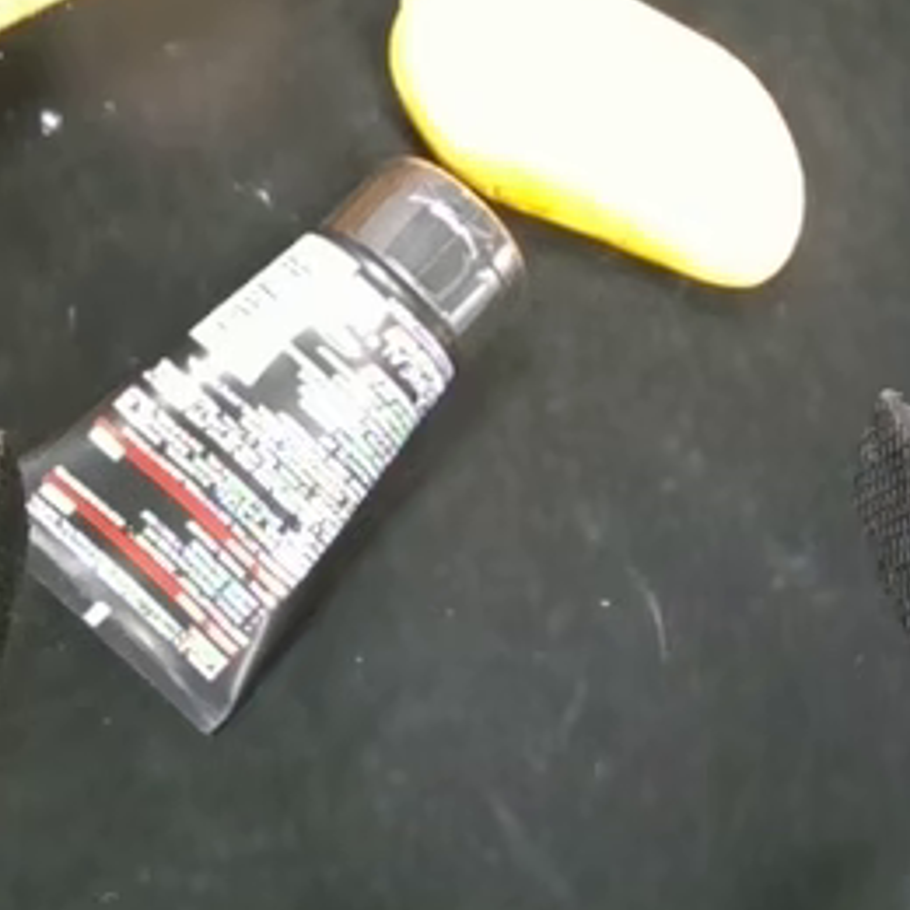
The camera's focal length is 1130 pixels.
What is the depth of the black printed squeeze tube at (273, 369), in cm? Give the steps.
True span ≈ 12.9 cm
Edge pixels: (98, 635), (411, 162)
Apparent span = √((411 - 98)² + (635 - 162)²) = 567 px
Depth = focal length × true span / apparent span = 1130 × 12.9 / 567 = 25.7 cm
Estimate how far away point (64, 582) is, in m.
0.254
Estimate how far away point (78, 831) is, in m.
0.241
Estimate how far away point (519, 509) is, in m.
0.288
